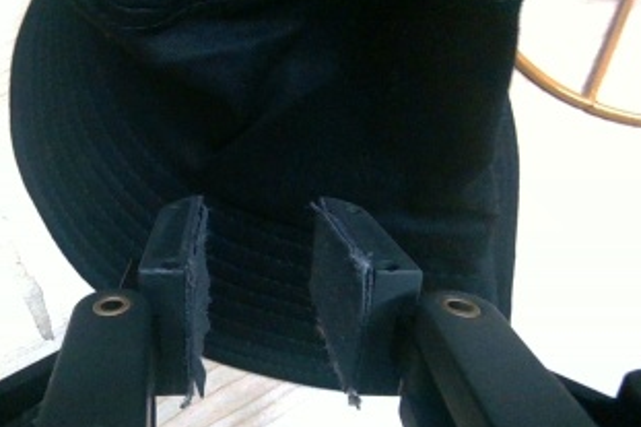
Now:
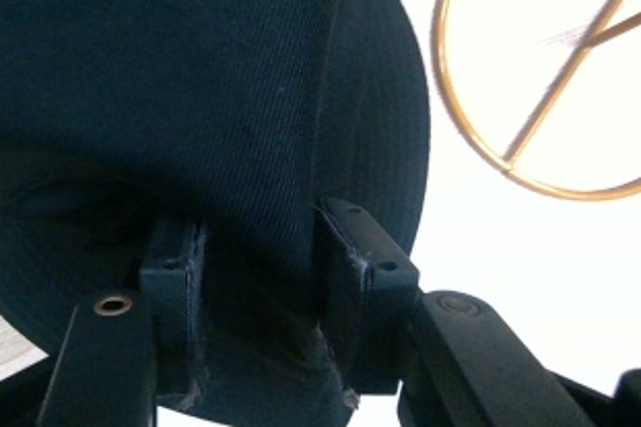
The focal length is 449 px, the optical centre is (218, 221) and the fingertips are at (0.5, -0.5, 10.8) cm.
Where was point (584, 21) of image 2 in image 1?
out of view
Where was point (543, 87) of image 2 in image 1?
[600, 36]
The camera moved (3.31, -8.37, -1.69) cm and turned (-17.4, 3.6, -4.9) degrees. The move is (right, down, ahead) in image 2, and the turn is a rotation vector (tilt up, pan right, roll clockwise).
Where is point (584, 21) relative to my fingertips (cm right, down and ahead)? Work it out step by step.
Match in image 1: out of view, so can't triangulate
Depth ≈ 23.4 cm
Right of the camera ≈ 19.3 cm
Down from the camera ≈ -10.5 cm
Offset = (right, down, depth) - fingertips = (19.3, -10.5, 23.4) - (0.5, -0.5, 10.8) = (18.8, -10.0, 12.6) cm
Would closing now pinch that exact spot? no
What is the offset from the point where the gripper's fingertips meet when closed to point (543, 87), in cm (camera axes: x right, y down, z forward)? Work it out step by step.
Match in image 1: (600, 36)
Lens distortion: small
Without the rotation = (600, 36) rotated by (17.4, -3.6, 4.9) degrees = (638, -95)
Parallax in y = -95 - 87 = -182 px
Pixels from centre = -95 - 221 = -316 px
Depth = (focal length * move down - pixels from centre * move ahead) / parallax = (449 * (-8.37) - (-316) * (-1.69)) / (-182) = (-3758.13 - 534.04) / (-182) = -4292.17 / (-182) = 23.6 cm
Right of the camera ≈ 17.3 cm
Down from the camera ≈ -7.1 cm
Offset = (right, down, depth) - fingertips = (17.3, -7.1, 23.6) - (0.5, -0.5, 10.8) = (16.8, -6.6, 12.8) cm
Would closing now pinch that exact spot? no
